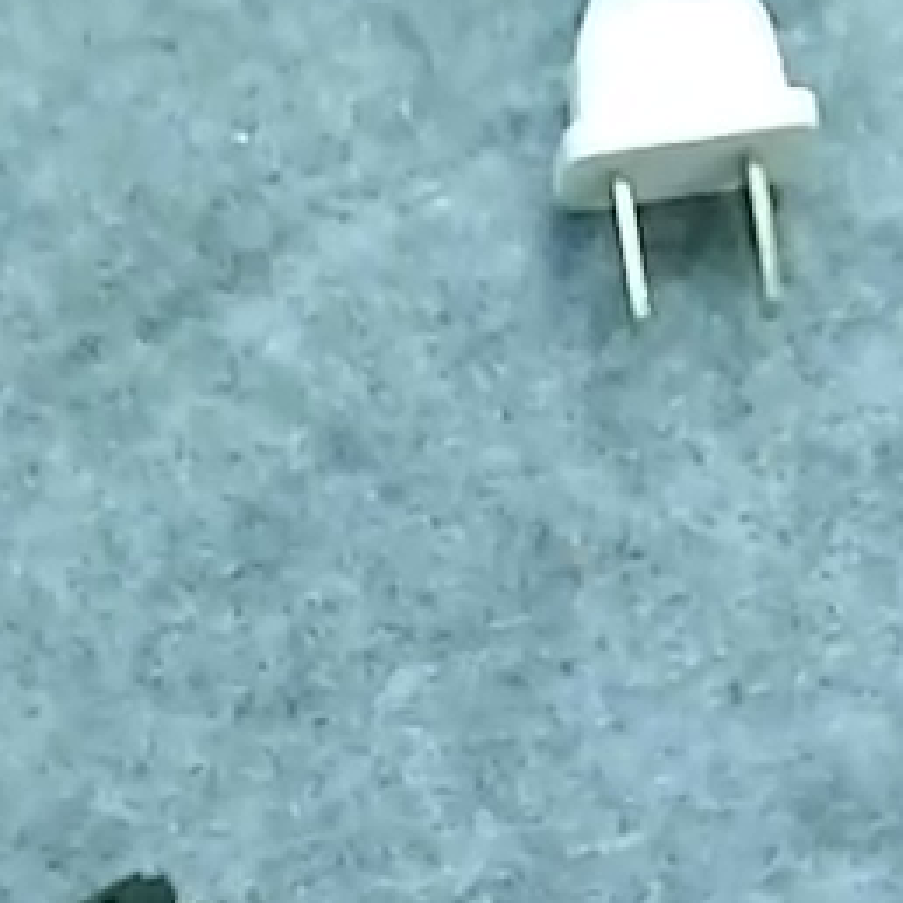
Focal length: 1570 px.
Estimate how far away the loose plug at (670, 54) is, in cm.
15.0
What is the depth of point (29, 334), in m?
0.167
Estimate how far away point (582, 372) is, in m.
0.161
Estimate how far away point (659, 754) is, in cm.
15.7
